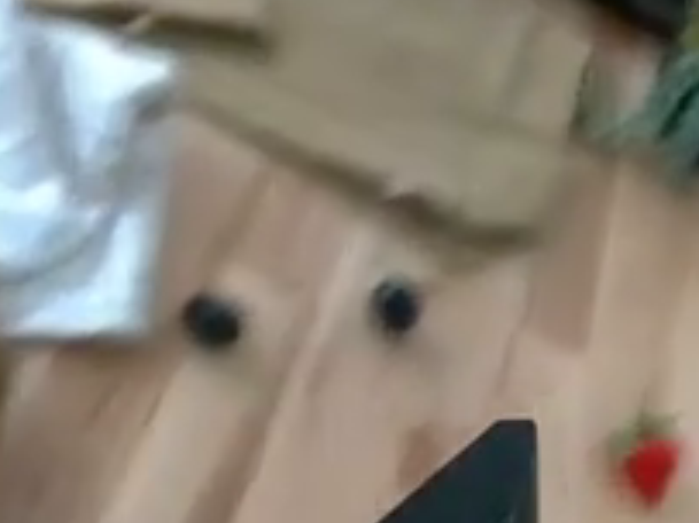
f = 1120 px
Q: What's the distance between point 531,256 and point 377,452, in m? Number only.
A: 0.164
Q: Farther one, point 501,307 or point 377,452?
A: point 501,307
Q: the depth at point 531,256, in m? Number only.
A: 0.599
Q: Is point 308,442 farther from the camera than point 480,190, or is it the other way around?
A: point 480,190
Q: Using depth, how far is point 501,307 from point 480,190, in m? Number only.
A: 0.069
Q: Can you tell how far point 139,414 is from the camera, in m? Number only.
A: 0.460
